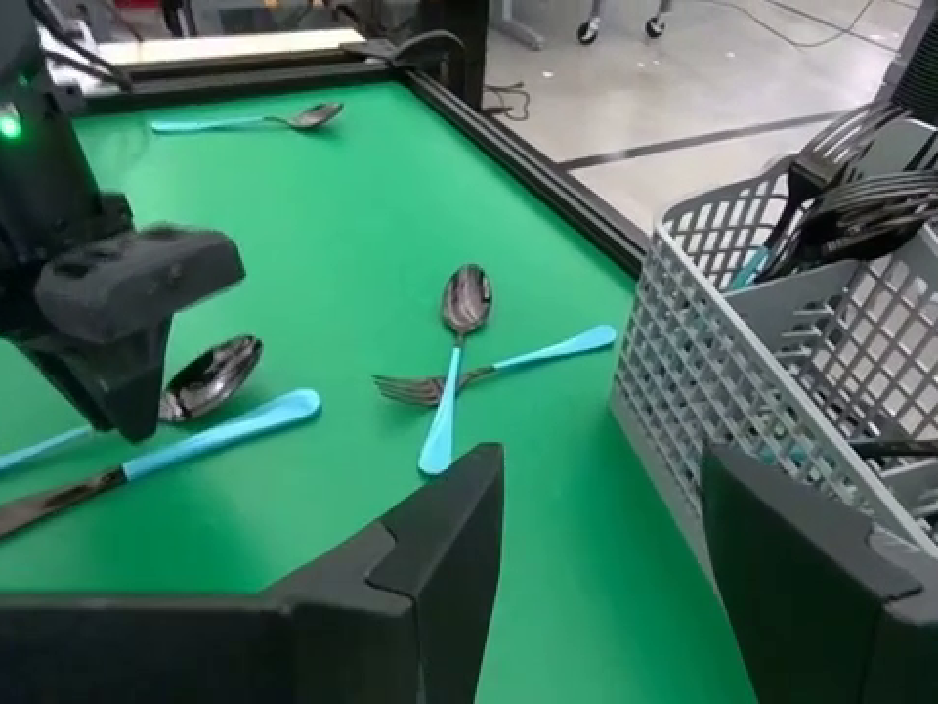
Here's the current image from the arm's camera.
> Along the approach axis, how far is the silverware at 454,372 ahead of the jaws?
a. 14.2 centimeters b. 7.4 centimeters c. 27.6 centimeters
c
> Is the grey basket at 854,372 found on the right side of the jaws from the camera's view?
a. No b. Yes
b
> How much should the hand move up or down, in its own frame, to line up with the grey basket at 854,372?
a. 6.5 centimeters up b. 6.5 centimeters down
b
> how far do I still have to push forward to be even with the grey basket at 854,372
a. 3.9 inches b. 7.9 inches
b
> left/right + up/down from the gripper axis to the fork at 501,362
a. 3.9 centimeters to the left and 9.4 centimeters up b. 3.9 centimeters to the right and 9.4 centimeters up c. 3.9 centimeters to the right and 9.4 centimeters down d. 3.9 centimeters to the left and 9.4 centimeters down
d
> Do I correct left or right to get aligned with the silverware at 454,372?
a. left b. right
a
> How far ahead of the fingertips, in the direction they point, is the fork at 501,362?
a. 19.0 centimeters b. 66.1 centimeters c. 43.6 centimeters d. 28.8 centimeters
d
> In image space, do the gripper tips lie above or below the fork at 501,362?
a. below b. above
a
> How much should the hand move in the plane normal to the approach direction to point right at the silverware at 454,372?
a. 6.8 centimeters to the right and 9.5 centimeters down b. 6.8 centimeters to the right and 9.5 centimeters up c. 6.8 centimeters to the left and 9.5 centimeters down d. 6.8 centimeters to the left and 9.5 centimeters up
c
